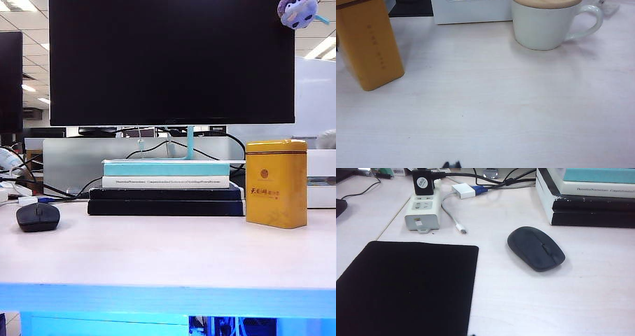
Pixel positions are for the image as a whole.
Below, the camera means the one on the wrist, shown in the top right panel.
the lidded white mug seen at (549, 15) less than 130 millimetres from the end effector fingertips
No
